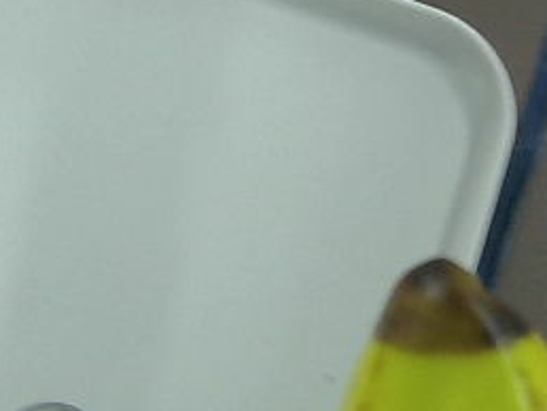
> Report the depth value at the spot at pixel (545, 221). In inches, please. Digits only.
12.4
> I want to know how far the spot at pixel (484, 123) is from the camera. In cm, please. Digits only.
31.3
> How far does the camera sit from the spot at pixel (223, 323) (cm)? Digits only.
31.9
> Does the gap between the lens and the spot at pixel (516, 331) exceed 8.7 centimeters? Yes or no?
Yes
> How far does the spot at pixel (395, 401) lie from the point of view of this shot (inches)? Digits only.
5.8
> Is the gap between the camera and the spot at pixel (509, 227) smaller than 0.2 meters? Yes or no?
No
